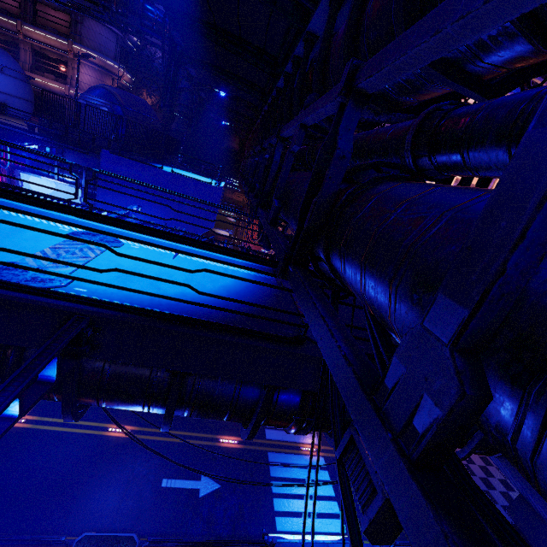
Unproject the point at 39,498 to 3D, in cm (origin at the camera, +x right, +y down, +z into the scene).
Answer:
(-995, 959, 1164)

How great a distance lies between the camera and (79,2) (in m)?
17.2

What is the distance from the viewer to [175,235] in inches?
140

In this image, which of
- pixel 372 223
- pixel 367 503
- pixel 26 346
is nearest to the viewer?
pixel 367 503

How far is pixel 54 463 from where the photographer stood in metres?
12.9

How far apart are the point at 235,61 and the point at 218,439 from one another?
19.8 m

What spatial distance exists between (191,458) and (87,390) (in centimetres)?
1372

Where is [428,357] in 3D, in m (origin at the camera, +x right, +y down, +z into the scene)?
(0.67, 0.36, 1.17)

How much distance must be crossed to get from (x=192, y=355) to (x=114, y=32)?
46.9m

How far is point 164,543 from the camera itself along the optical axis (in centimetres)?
1142

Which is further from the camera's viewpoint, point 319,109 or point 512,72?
point 319,109

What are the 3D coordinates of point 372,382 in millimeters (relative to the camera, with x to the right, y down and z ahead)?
(570, 629, 1578)

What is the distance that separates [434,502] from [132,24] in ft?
85.7

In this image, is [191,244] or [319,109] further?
[319,109]

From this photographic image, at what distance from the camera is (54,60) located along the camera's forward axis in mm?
32656

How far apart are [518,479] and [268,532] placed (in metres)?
10.8

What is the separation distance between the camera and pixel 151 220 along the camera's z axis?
59.0 ft

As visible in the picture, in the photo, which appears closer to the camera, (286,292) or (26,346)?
(26,346)

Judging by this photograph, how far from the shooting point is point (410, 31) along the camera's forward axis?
1951mm

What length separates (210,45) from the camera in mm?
10852

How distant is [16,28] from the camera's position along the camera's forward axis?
1192 inches

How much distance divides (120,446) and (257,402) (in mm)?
14180

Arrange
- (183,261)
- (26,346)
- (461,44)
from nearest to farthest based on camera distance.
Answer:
1. (461,44)
2. (26,346)
3. (183,261)
